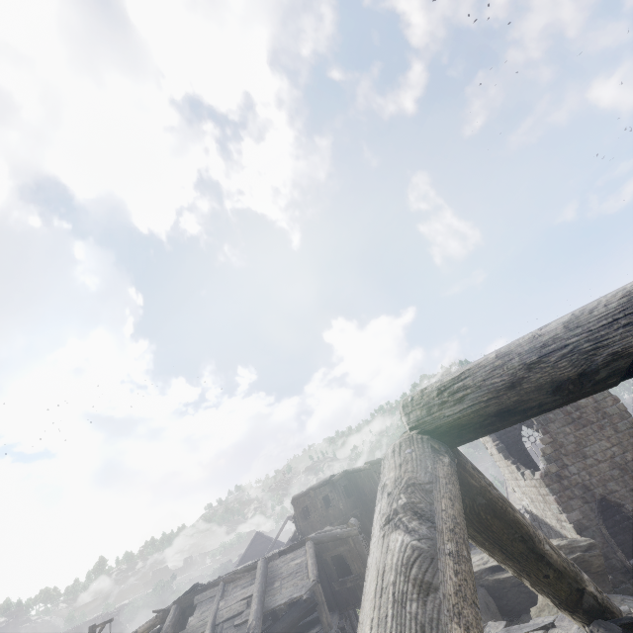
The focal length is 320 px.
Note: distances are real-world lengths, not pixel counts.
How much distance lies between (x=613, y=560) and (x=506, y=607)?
5.41m

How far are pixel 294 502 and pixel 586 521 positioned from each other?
19.6 meters

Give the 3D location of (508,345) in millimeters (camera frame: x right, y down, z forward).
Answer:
(1201, 182, 1977)

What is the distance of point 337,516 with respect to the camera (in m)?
24.1

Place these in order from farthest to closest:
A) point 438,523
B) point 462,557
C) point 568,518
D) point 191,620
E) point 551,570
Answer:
point 568,518 > point 191,620 > point 551,570 > point 438,523 > point 462,557

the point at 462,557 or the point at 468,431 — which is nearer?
the point at 462,557

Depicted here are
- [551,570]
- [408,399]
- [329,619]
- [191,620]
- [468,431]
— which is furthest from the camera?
[191,620]

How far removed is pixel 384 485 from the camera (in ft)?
6.07

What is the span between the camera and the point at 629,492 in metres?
15.4

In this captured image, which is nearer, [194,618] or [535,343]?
[535,343]

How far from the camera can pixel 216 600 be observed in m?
14.3

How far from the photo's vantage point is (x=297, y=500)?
2661 cm

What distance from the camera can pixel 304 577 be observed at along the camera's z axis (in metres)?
13.8

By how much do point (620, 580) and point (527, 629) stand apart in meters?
14.2

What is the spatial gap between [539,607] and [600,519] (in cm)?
595

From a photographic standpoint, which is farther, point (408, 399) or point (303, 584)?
point (303, 584)

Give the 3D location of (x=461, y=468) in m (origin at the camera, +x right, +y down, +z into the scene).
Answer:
(0.99, 1.04, 2.16)

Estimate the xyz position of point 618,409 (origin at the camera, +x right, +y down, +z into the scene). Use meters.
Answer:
(16.21, 5.02, 16.98)

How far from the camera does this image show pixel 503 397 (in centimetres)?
183

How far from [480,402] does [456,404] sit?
14 cm

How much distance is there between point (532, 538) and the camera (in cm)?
257

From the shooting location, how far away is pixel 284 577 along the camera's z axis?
46.7 ft

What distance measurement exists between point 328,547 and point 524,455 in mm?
14996
